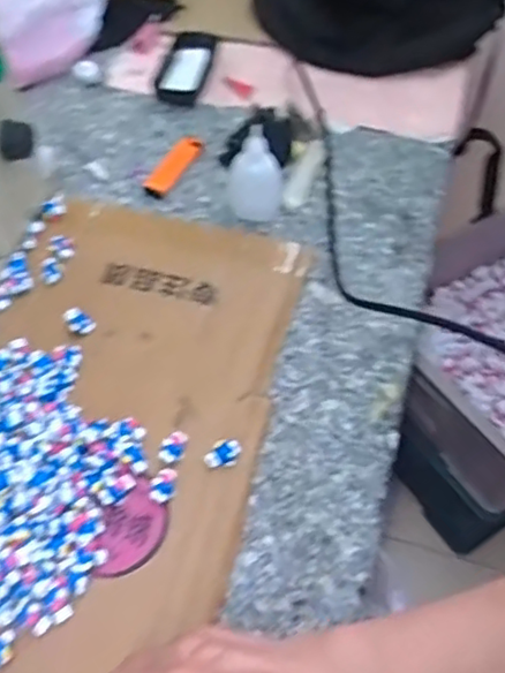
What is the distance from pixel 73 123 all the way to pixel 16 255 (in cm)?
20.2

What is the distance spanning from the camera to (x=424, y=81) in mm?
738

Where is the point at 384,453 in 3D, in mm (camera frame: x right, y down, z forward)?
(89, 79, 484)

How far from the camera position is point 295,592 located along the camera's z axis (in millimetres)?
432

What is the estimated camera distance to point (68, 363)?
0.51 meters

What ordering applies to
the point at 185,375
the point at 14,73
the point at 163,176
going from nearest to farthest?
the point at 185,375, the point at 163,176, the point at 14,73

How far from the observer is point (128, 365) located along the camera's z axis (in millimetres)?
528

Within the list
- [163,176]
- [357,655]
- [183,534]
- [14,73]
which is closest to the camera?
[357,655]

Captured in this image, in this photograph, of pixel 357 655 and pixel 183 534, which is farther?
pixel 183 534

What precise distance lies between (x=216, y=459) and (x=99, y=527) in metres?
0.09

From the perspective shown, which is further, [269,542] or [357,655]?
[269,542]

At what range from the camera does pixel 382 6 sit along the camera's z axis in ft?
2.37

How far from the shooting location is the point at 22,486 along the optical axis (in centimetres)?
43.6

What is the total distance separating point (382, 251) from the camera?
0.60m

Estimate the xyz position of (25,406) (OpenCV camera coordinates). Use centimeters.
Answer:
(-15.4, 4.7, 46.9)

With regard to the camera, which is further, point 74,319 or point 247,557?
point 74,319

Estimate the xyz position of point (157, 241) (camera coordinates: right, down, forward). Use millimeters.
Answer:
(-82, -81, 591)

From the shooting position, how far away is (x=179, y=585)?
419mm

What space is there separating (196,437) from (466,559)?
0.86m

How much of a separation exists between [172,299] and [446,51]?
17.41 inches

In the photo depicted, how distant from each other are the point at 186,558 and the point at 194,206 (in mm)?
323

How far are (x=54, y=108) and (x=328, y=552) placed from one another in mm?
527

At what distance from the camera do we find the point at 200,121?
2.317 feet
